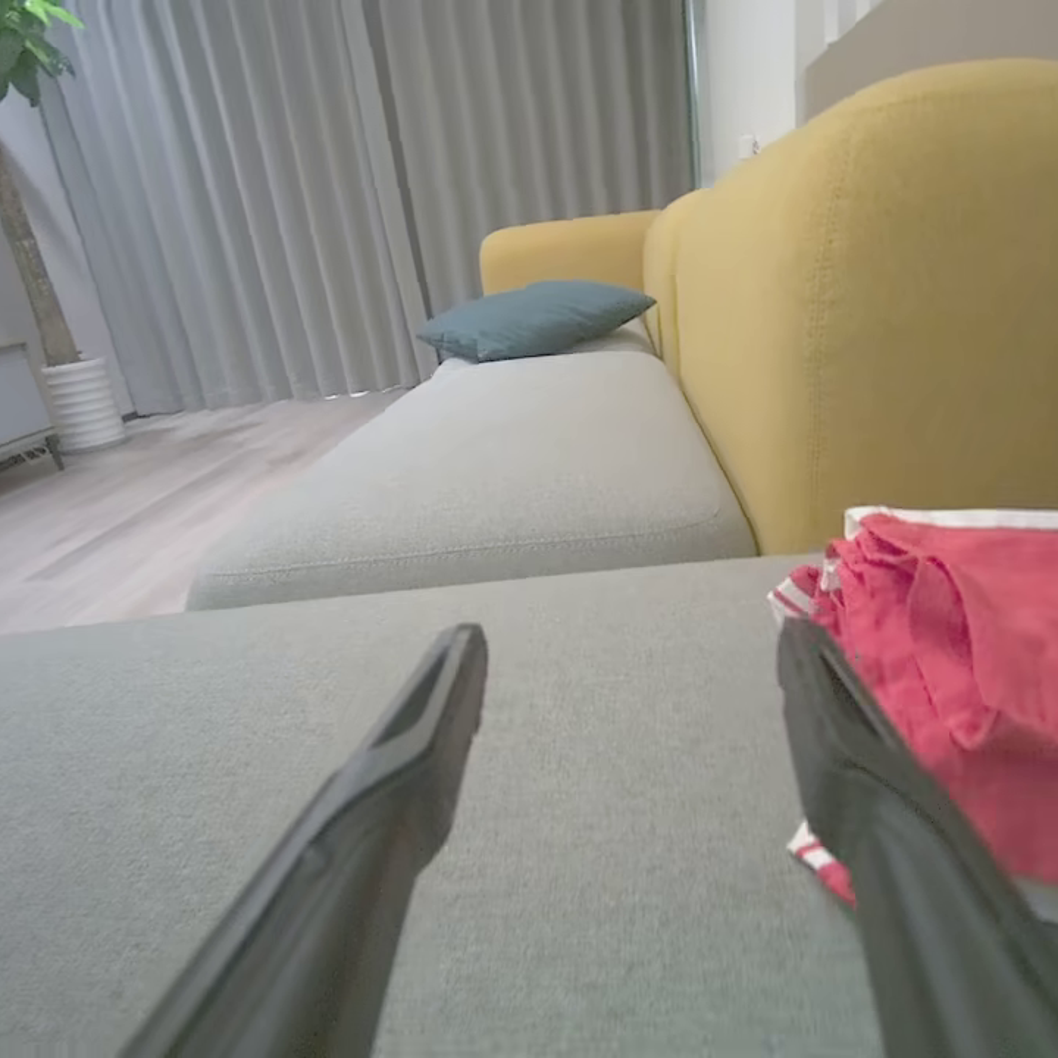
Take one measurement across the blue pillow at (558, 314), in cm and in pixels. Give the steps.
Physical span ≈ 53.2 cm
Edges: (437, 348), (640, 292)
Span in the image = sqrt((640 - 437)^2 + (348 - 292)^2) = 211 px
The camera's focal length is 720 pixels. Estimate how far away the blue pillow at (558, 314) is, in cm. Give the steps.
Depth = focal length * physical span / span in the image = 720 * 53.2 / 211 = 181.5 cm
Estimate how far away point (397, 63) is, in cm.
320.8
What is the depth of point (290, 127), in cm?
328.6
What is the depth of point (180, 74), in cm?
317.4
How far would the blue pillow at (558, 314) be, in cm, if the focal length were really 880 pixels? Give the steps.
Depth = focal length * physical span / span in the image = 880 * 53.2 / 211 = 221.9 cm
